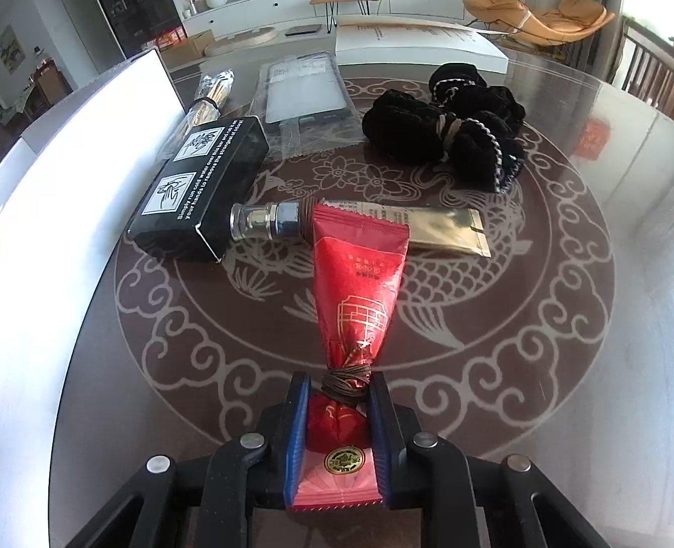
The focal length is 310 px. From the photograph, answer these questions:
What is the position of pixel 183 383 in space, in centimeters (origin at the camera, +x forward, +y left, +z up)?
(13.4, 7.7, -5.3)

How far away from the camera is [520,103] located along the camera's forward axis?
234 millimetres

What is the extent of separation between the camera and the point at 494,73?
0.892 ft

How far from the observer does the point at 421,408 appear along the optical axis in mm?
118

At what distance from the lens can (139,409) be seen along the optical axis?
5.07 inches

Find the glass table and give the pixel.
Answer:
(581, 359)

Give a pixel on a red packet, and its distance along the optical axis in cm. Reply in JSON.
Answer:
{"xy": [355, 279], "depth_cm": 10.8}

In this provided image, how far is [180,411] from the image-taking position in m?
0.13

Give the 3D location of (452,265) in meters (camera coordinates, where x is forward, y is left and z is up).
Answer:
(0.151, -0.059, 0.005)

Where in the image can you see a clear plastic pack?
(305, 92)

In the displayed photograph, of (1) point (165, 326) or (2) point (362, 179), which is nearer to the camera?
(1) point (165, 326)

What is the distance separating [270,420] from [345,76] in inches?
12.38

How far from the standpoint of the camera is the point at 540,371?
118mm

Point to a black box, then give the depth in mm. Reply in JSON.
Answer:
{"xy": [201, 183], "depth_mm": 155}

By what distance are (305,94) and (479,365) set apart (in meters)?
0.24

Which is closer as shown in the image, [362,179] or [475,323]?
[475,323]

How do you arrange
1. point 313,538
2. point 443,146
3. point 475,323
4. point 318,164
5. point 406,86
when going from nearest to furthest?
point 313,538, point 475,323, point 443,146, point 318,164, point 406,86

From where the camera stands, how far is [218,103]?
241mm

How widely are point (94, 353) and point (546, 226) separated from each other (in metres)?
0.29

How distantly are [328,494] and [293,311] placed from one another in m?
0.09

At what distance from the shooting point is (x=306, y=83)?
0.823 ft
